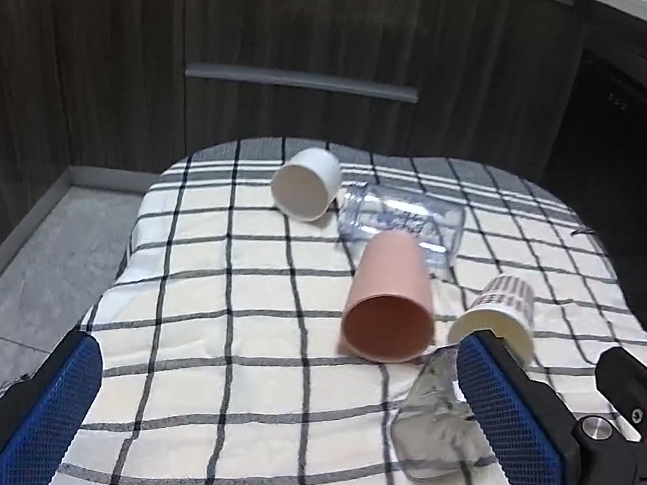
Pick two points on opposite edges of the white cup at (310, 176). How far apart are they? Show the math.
Actual span ≈ 8.5 cm
Edge pixels: (286, 214), (327, 151)
Apparent span = sqrt((327 - 286)^2 + (214 - 151)^2) = 75 px
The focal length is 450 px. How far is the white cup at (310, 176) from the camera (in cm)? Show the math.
Depth = focal length * actual span / apparent span = 450 * 8.5 / 75 = 51.0 cm
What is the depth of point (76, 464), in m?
0.239
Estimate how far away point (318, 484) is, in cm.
26.1
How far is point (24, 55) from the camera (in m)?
0.957
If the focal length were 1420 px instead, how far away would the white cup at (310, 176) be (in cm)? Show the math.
Depth = focal length * actual span / apparent span = 1420 * 8.5 / 75 = 160.9 cm
